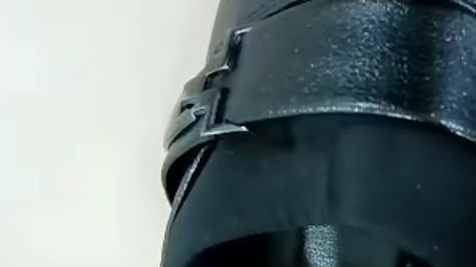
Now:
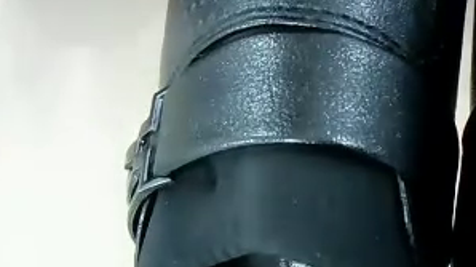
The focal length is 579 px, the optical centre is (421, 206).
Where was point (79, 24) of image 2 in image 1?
out of view
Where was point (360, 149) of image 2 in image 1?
moved
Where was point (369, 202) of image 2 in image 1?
moved
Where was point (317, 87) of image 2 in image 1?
moved
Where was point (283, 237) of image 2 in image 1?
moved
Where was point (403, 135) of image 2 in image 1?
moved
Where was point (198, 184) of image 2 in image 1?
moved
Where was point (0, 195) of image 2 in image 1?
out of view
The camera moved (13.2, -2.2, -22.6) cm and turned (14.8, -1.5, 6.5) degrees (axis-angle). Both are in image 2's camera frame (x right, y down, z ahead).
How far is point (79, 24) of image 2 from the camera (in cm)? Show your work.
In image 1: out of view, so can't triangulate
Depth by eye ≈ 39.4 cm
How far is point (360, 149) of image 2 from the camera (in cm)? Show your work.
In image 1: it moved, so can't triangulate
Depth by eye ≈ 10.4 cm
